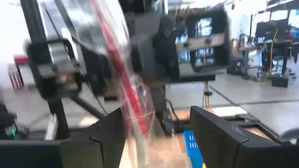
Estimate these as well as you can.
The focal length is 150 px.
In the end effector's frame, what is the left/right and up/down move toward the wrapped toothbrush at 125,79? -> left by 0.8 inches / up by 1.3 inches
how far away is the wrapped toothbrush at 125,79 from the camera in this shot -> roughly 2.6 inches
